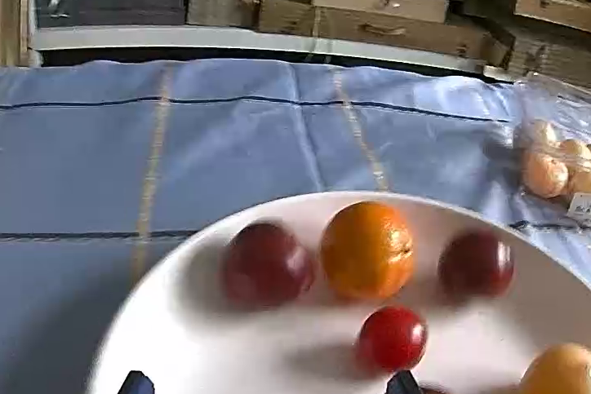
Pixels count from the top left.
**Question:** Once the photo is flipped top to bottom, which side of the frame holds the smaller red tomato located at 393,337, right or left?
**Answer:** right

**Question:** In a mirrored copy of this image, which would be further right, the dark red tomato located at 475,267 or the small orange fruit located at 366,248?
**Answer:** the small orange fruit

**Question:** Would moving the gripper leftward in the image take it from the dark red tomato located at 475,267 toward the small orange fruit located at 366,248?
**Answer:** yes

